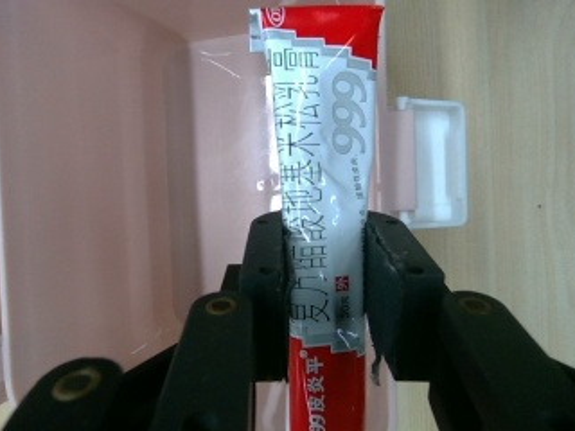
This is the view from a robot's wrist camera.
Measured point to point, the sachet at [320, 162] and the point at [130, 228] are 19 cm apart.
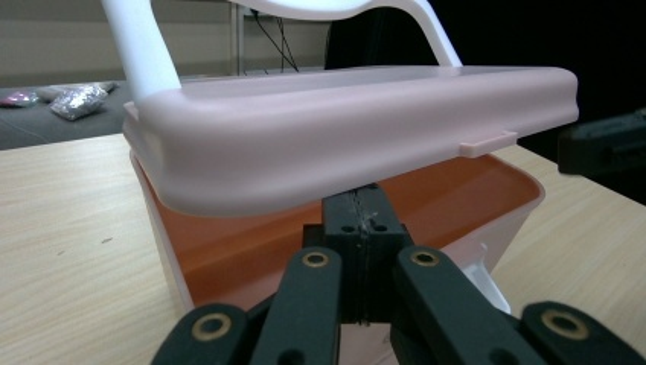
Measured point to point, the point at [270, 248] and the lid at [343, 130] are 23 cm apart.
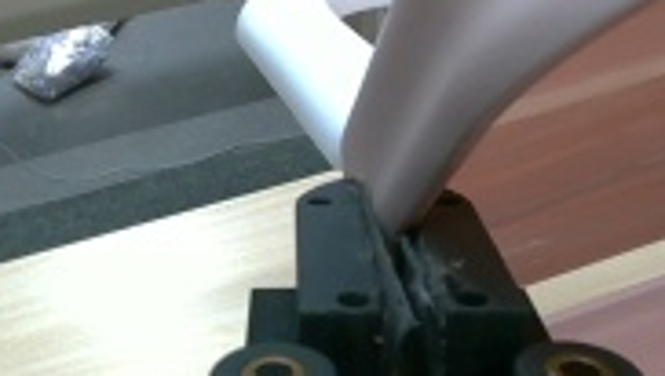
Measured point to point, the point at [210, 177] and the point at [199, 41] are 67 cm apart.
